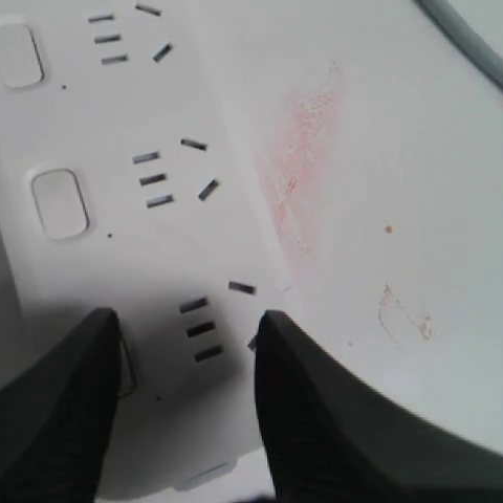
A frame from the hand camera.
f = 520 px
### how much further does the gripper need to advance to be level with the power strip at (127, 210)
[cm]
About 2.8 centimeters along the axis.

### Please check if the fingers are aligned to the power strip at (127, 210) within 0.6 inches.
no

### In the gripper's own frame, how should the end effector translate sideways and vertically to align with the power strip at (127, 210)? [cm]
Shift 1.5 centimeters to the left and 3.1 centimeters up.

